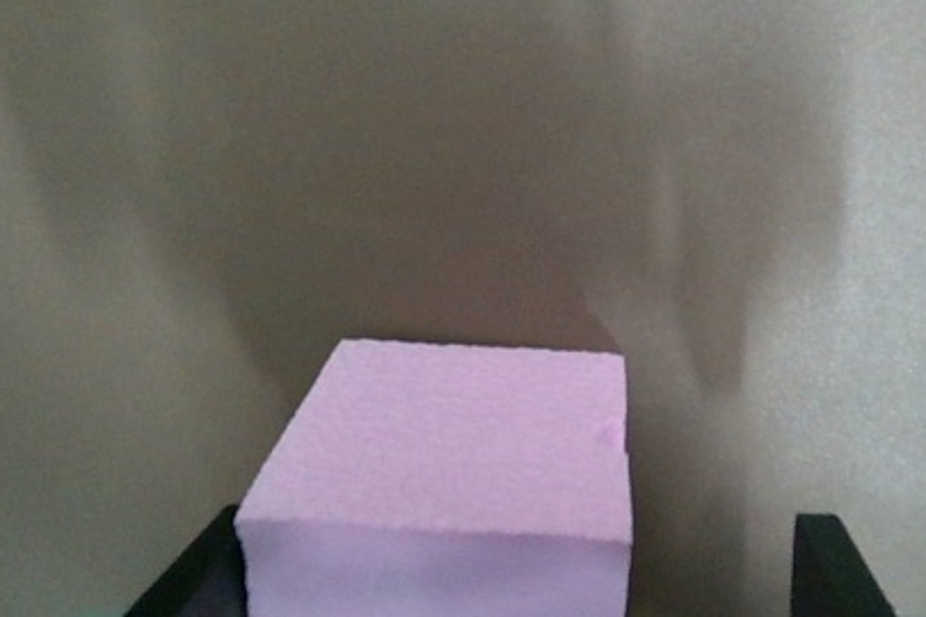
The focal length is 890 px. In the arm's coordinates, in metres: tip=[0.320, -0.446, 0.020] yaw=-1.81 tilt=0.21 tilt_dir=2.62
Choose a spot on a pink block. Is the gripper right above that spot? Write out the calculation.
Pink block: at (433, 522)
Where the gripper would land: (534, 559)
Offset right in the image ≈ -0.009 m
Offset up in the image ≈ 0.030 m
Image right, in the arm's axes = (cos(yaw), sin(yaw)) = (cos(-1.81), sin(-1.81)) = (-0.237, -0.972)
Image up, in the arm's axes = (-sin(yaw), cos(yaw)) = (0.972, -0.237)
Move = offset right × image right + offset up × image up = -0.009 × (-0.237, -0.972) + 0.030 × (0.972, -0.237) = (0.031, 0.002) m
New position = tip + move = (0.320, -0.446) + (0.031, 0.002) = (0.351, -0.444) m
Length of the move = √(0.031² + 0.002²) = 0.031 m
Lined up (within 0.02 m)? 0.031 ≥ 0.02, so no
